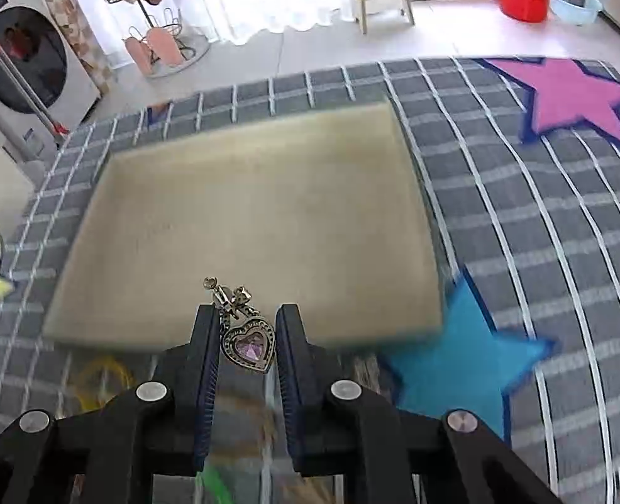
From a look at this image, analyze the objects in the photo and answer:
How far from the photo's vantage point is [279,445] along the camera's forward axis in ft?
0.700

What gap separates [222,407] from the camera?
232 mm

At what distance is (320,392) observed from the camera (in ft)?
0.254

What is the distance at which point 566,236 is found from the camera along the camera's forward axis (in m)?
0.247

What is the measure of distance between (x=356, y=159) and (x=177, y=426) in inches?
11.36

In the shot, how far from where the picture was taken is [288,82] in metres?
0.410

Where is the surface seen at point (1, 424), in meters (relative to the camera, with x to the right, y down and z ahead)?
(-0.261, 0.163, 0.236)

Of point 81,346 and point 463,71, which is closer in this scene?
point 81,346

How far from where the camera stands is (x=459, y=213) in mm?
279

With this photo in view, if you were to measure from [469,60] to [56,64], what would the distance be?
68.39 inches

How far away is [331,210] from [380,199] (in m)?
0.040

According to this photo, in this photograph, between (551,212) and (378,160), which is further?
(378,160)

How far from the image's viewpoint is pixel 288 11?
62.65 inches

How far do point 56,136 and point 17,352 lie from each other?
117.4cm

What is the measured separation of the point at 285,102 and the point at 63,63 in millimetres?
1628

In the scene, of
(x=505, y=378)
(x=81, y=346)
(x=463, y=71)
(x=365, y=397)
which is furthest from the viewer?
(x=463, y=71)

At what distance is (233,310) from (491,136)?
29.1cm

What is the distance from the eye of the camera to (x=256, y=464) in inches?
8.21

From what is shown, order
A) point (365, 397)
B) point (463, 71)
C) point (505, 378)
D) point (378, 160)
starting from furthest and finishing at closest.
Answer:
point (463, 71) > point (378, 160) > point (505, 378) > point (365, 397)

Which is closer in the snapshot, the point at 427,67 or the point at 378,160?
the point at 378,160

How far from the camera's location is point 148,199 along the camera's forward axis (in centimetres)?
34.5

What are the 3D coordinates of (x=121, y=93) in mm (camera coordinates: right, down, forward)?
(-928, -792, 1649)

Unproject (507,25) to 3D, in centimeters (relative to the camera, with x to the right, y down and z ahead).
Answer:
(95.2, -98.1, 137.8)
